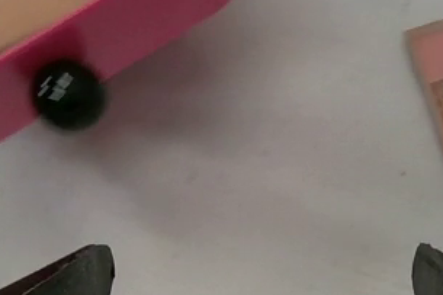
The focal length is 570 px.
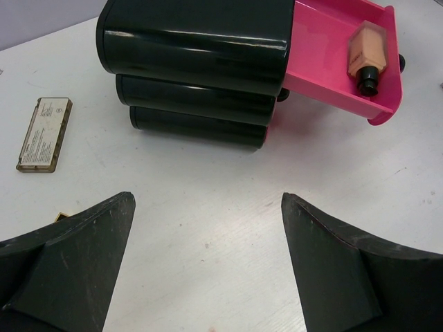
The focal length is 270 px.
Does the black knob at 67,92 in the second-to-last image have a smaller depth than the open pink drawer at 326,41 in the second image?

Yes

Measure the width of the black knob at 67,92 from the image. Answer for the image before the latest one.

27 mm

